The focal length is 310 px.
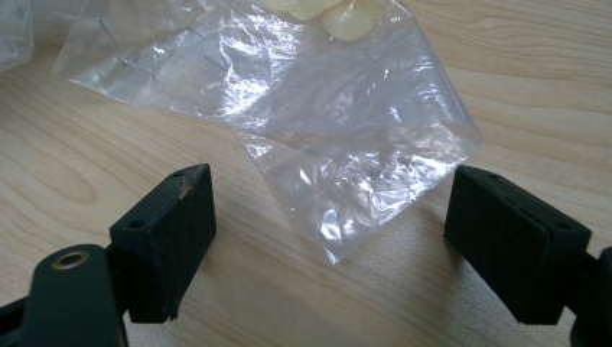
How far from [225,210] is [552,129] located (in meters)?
0.128

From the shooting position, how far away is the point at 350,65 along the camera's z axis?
13.7 cm

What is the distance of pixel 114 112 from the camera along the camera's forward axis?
12.4 centimetres

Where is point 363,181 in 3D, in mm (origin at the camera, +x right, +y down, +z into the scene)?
(20, 3, 110)

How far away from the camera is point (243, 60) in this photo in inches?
5.43

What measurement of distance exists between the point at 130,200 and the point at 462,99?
5.23 inches

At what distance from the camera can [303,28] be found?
5.83 inches

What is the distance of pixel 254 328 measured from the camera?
89mm

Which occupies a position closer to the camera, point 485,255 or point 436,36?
point 485,255

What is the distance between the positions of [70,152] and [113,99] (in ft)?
0.089

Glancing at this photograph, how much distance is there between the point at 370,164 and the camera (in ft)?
0.372

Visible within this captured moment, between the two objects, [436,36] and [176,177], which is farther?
[436,36]

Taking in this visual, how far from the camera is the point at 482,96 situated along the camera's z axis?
0.130m

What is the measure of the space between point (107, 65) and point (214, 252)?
0.099 meters

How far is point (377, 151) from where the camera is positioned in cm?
11.6

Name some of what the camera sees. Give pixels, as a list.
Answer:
- clear bag [339,166]

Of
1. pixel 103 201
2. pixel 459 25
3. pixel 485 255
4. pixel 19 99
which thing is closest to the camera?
pixel 485 255

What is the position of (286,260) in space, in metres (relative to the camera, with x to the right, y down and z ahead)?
(-0.006, 0.027, 0.098)
